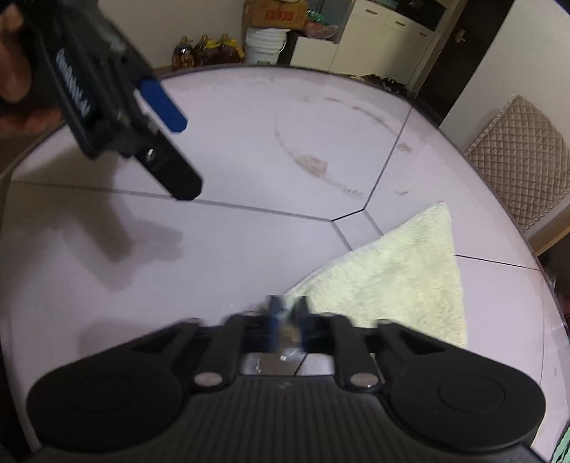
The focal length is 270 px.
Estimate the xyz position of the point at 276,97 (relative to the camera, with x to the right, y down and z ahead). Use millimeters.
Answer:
(-15, -201, 332)

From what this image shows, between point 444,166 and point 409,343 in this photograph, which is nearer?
point 409,343

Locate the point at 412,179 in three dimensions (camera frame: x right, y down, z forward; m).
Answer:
(0.159, -0.078, 0.307)

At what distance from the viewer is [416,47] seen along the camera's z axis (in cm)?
186.1

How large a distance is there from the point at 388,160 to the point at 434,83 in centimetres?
281.3

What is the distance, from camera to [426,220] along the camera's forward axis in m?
0.27

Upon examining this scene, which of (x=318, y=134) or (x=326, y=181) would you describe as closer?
(x=326, y=181)

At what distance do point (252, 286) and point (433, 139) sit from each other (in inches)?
16.22

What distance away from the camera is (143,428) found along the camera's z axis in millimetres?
35

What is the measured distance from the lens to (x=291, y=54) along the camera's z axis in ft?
5.44

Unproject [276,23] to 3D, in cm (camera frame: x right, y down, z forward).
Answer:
(-7.7, -153.1, 140.5)

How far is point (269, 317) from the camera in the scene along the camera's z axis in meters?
0.11

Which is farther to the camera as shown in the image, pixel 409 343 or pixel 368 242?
pixel 368 242

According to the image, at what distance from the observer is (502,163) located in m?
0.72

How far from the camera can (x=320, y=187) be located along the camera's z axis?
0.835ft

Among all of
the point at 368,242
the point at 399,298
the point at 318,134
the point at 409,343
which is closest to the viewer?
the point at 409,343

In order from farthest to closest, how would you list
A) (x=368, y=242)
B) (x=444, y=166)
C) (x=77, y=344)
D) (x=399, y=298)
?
(x=444, y=166) → (x=368, y=242) → (x=399, y=298) → (x=77, y=344)

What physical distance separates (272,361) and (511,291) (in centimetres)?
32.6

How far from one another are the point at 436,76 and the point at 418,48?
37.6 cm

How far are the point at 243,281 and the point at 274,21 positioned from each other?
6.443 ft

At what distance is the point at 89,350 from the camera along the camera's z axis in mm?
131

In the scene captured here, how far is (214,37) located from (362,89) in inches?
70.00

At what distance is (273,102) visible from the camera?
0.32 meters
